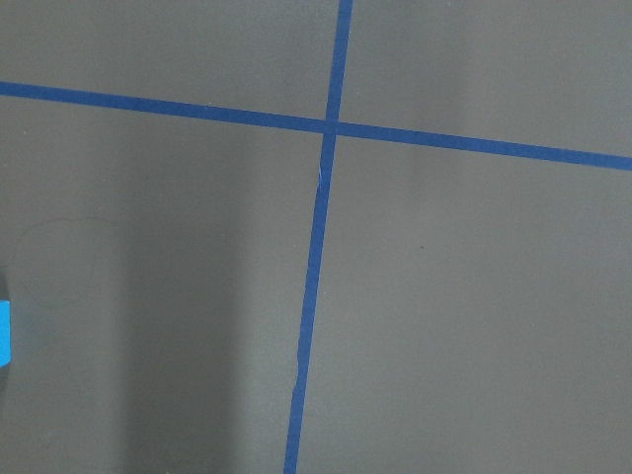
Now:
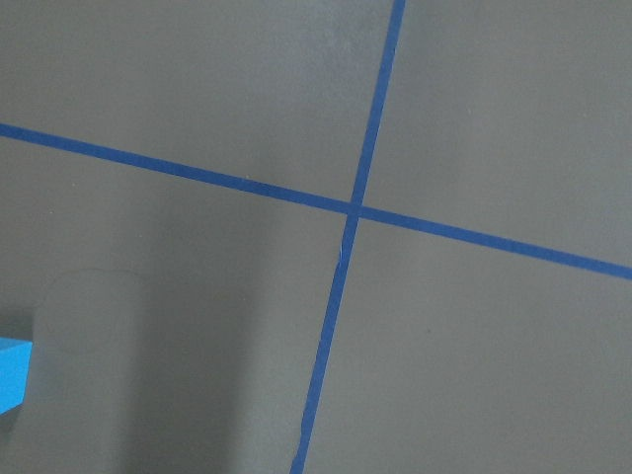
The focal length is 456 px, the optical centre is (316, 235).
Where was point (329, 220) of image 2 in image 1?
[305, 142]
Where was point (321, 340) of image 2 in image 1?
[309, 268]
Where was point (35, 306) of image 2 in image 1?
[7, 264]
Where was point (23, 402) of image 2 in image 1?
[11, 360]
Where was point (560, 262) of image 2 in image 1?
[555, 161]
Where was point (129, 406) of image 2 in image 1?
[120, 354]
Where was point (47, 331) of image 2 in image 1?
[24, 288]
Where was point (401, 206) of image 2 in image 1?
[380, 118]
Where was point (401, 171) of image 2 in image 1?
[377, 79]
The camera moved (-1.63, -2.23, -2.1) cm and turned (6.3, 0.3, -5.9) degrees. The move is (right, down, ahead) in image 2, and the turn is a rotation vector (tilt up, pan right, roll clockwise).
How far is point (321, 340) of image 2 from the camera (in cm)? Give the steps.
Match in image 1: (309, 268)
Lens distortion: small
With the camera's turn undone = (309, 268) rotated by (-6.3, -0.3, 5.9) degrees = (300, 318)
Disparity in y = 318 - 340 = -22 px
Pixels from centre = 318 - 235 = 83 px
Depth = (focal length * move down - pixels from centre * move ahead) / disparity = (456 * (-2.23) - 83 * (-2.1)) / (-22) = (-1016.88 - (-174.3)) / (-22) = -842.58 / (-22) = 38.3 cm
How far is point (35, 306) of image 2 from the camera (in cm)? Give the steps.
Match in image 1: (7, 264)
Lens distortion: small
With the camera's turn undone = (7, 264) rotated by (-6.3, -0.3, 5.9) degrees = (-3, 282)
Disparity in x = -3 - 35 = -38 px
Pixels from centre = -3 - 316 = -319 px
Depth = (focal length * move right - pixels from centre * move ahead) / disparity = (456 * (-1.63) - (-319) * (-2.1)) / (-38) = (-743.28 - 669.9) / (-38) = -1413.18 / (-38) = 37.2 cm
